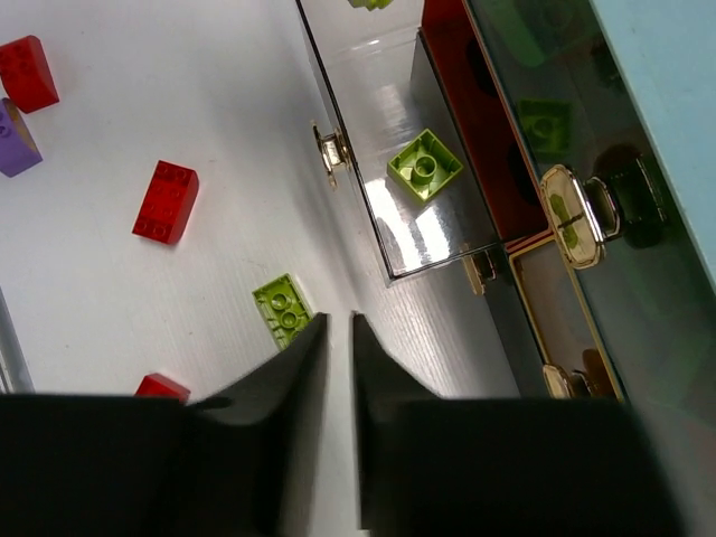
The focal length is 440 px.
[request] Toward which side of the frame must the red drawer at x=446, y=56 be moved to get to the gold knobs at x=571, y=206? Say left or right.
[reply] Right.
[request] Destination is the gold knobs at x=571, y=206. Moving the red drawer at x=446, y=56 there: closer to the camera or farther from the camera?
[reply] Closer.
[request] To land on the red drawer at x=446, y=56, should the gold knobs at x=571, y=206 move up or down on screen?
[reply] Up.
